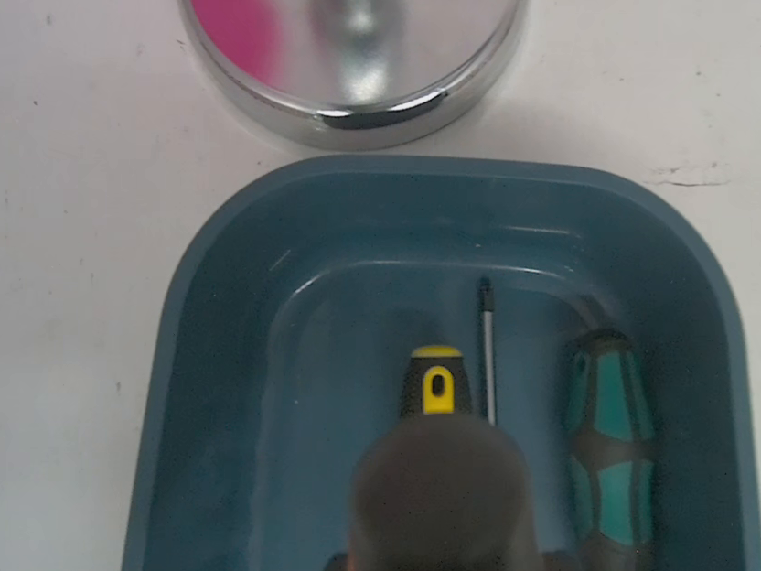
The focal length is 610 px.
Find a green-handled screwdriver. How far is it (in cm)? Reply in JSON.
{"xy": [611, 426], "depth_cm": 19.8}
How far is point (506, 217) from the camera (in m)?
0.210
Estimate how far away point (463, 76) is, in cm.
24.9
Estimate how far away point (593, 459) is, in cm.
19.8
